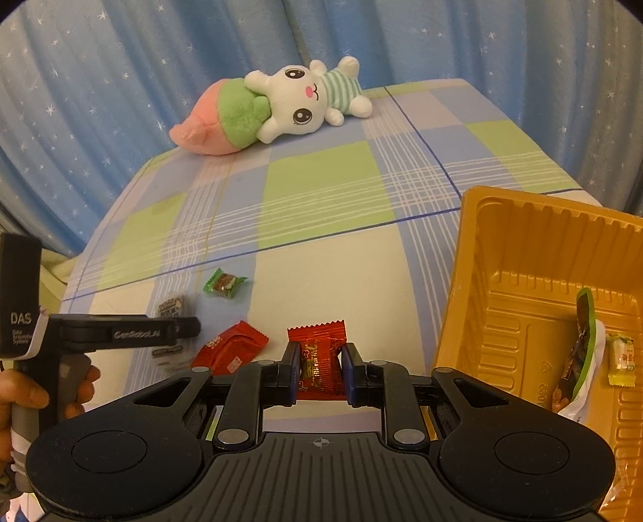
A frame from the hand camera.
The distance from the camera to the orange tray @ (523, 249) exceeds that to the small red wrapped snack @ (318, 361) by 2 inches.
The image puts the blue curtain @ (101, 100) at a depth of 21 inches.
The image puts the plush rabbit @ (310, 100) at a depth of 16 inches.
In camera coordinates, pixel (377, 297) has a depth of 10 inches.
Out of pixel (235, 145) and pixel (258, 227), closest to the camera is pixel (258, 227).
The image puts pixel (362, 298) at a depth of 10 inches.
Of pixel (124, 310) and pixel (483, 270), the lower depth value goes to pixel (483, 270).
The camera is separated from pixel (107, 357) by 11 inches.
